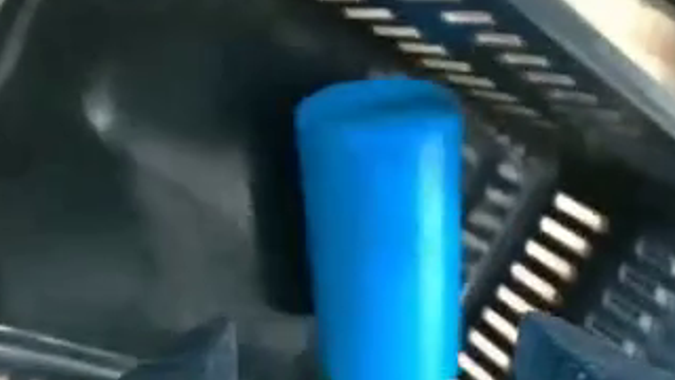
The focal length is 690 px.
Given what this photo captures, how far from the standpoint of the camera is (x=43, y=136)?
0.388ft

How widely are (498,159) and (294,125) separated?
0.055 meters

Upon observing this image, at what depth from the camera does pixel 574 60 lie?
0.098 m

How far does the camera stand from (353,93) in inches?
5.34

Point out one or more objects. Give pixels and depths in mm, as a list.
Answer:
- black bin (53, 161): 121 mm
- blue cylinder (382, 245): 134 mm

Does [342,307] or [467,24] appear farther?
[342,307]

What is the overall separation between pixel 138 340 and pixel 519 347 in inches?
3.16

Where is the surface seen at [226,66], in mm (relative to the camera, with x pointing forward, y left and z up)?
(129, 21, 23)

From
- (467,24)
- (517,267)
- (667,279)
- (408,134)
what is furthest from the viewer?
(517,267)

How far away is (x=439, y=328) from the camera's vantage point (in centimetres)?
14.5

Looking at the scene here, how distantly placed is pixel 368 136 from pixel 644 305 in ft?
0.254

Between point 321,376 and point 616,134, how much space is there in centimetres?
9.0

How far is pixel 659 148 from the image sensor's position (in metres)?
0.123

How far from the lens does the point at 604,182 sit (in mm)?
163

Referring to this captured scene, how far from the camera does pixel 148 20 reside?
0.119 meters

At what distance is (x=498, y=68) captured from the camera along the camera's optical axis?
0.118 m

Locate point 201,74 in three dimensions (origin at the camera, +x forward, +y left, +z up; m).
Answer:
(0.128, 0.025, 0.021)

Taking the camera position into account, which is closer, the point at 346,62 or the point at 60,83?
the point at 60,83
